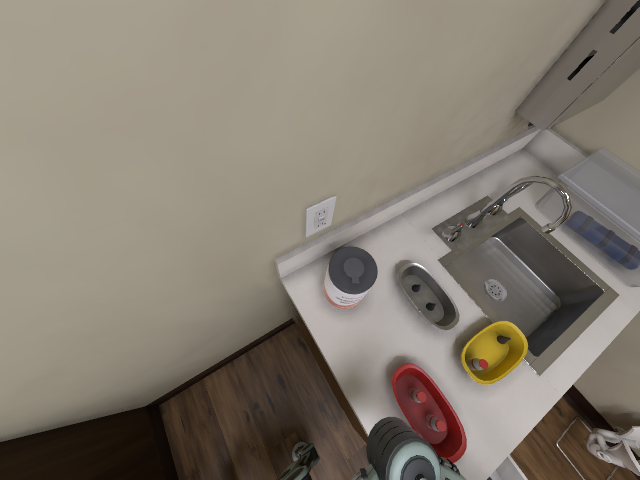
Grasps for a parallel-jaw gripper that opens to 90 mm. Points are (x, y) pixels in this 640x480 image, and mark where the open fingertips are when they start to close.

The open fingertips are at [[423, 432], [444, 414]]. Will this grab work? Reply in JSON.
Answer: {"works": true}

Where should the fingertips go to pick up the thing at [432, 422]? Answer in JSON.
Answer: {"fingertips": [[432, 434], [435, 410]]}

